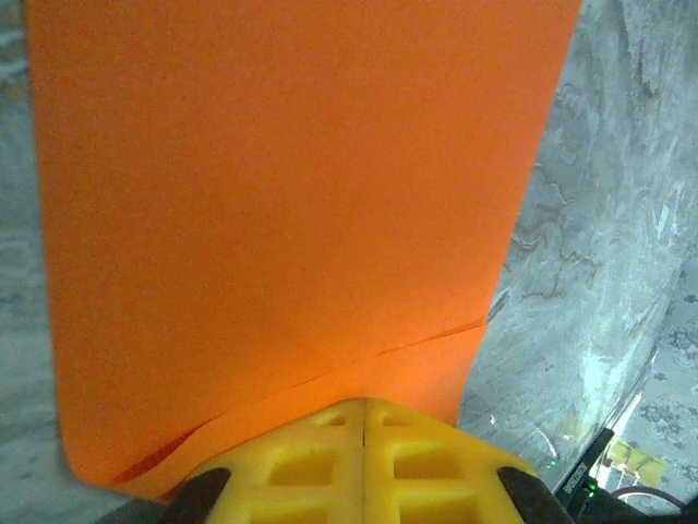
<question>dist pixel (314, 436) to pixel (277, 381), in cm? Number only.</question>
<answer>1.1</answer>
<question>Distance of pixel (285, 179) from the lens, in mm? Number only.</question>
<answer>61</answer>
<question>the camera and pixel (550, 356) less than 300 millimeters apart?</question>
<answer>Yes.</answer>
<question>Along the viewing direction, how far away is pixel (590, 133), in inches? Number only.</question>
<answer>5.6</answer>
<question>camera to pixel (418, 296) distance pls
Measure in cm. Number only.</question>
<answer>9.5</answer>
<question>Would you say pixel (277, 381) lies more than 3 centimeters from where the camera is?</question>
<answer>Yes.</answer>
